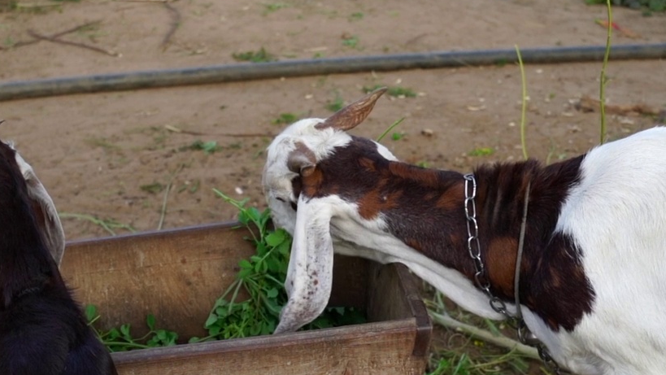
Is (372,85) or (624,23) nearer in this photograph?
(372,85)

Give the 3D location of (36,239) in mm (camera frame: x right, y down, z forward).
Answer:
(-890, 156, 2808)

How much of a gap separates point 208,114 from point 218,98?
0.81 feet

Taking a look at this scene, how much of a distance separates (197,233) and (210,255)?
105 millimetres

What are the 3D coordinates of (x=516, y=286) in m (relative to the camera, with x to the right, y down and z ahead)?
(0.59, 0.32, 2.99)

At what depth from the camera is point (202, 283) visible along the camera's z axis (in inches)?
141

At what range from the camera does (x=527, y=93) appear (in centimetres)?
639

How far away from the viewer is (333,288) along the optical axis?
11.9 feet

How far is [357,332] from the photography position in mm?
2708

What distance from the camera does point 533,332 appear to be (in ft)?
10.2

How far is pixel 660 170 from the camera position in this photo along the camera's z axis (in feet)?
9.51

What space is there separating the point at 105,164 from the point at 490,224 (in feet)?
10.2

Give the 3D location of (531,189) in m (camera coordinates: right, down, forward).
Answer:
(0.66, 0.01, 3.10)

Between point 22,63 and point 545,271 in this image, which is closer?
point 545,271

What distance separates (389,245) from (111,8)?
580cm

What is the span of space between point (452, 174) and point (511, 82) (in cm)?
352

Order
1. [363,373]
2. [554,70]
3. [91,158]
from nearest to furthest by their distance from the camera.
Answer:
[363,373], [91,158], [554,70]

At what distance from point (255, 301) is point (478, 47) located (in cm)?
434

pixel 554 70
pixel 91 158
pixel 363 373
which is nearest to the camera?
pixel 363 373

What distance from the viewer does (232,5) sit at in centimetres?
837

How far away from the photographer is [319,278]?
3.10 meters

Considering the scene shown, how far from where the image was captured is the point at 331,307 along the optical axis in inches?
142
